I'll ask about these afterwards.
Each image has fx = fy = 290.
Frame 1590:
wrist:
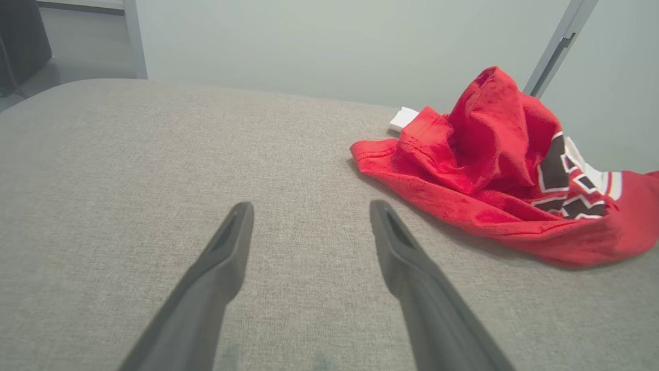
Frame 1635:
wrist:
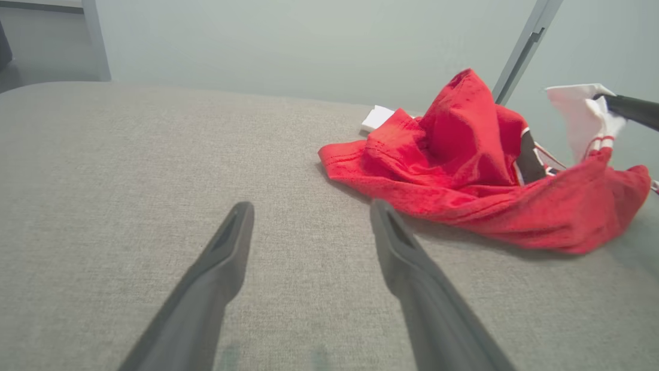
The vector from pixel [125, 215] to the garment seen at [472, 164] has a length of 10 inches.
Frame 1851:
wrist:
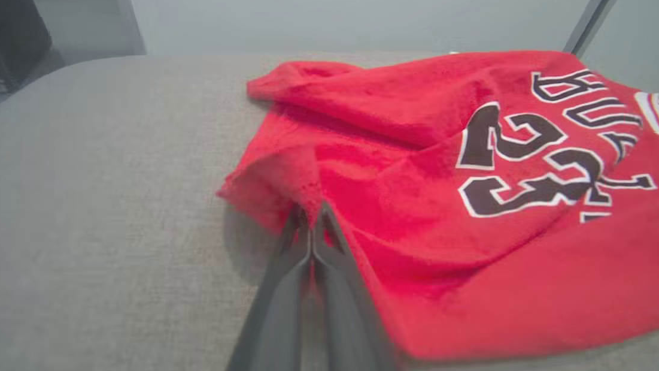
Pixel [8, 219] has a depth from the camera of 6 inches.
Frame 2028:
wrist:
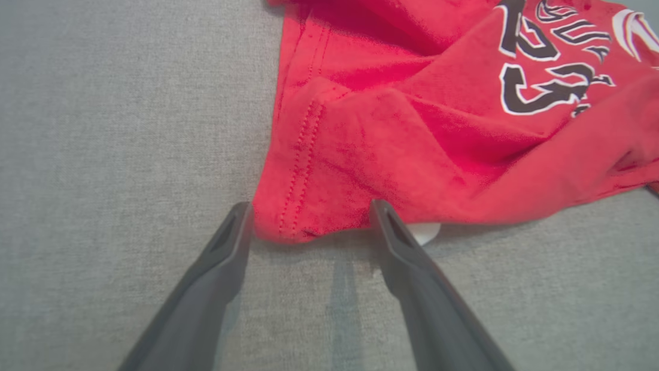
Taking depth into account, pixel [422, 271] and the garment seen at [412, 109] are 3 inches apart.
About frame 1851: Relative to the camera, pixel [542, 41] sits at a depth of 25 inches.
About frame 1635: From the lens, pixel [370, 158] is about 10 inches away.
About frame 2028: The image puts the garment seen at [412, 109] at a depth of 5 inches.
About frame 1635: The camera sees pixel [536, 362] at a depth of 7 inches.
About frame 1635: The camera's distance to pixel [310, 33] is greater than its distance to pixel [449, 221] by 16 inches.
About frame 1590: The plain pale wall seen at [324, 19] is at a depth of 25 inches.
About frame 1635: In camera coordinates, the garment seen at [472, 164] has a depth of 9 inches.
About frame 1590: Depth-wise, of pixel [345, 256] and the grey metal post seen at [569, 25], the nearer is pixel [345, 256].
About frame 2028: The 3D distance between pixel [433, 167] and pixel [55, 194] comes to 6 inches.
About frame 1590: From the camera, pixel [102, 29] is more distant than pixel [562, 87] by 38 inches.
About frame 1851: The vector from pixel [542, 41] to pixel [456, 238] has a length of 28 inches.
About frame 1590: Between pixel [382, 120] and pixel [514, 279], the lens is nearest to pixel [514, 279].
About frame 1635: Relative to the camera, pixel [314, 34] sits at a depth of 25 inches.
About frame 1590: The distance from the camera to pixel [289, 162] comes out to 11 inches.
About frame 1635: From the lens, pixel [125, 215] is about 7 inches away.
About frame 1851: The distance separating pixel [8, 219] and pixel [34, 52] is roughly 56 inches.
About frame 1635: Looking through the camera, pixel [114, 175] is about 9 inches away.
